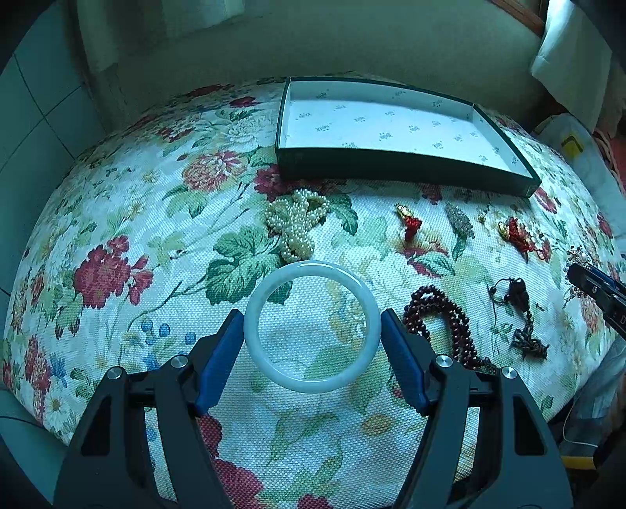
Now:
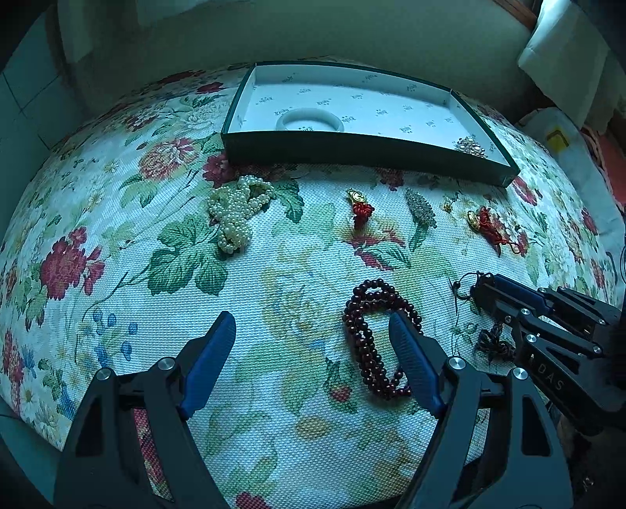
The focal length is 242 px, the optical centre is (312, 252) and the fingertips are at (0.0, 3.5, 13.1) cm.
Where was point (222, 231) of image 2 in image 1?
[285, 243]
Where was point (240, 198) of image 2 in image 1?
[300, 211]
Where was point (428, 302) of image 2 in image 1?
[471, 305]
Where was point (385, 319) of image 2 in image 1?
[437, 321]
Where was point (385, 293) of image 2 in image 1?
[438, 297]
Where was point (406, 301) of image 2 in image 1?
[455, 304]
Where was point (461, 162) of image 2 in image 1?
[489, 176]
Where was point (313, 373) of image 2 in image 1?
[378, 373]
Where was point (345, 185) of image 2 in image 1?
[392, 199]
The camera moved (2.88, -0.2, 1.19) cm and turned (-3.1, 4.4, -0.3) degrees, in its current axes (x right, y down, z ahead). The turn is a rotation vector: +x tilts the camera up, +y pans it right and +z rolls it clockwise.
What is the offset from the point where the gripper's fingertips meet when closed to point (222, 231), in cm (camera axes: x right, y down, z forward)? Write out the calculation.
Same point in image 1: (285, 243)
Lens distortion: too large to triangulate
Depth ≈ 15.2 cm
Right of the camera ≈ -6.0 cm
Down from the camera ≈ -1.4 cm
From the fingertips = (right, down, depth) − fingertips = (-6.0, -1.4, 15.2) − (0.0, 3.5, 13.1) = (-6.0, -4.9, 2.1) cm
Is that point where the fingertips would close? no
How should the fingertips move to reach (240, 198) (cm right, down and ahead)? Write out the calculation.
Same point in image 1: (300, 211)
Lens distortion: too large to triangulate
Depth ≈ 16.2 cm
Right of the camera ≈ -5.1 cm
Down from the camera ≈ -3.8 cm
From the fingertips = (right, down, depth) − fingertips = (-5.1, -3.8, 16.2) − (0.0, 3.5, 13.1) = (-5.1, -7.3, 3.1) cm
Is that point where the fingertips would close? no
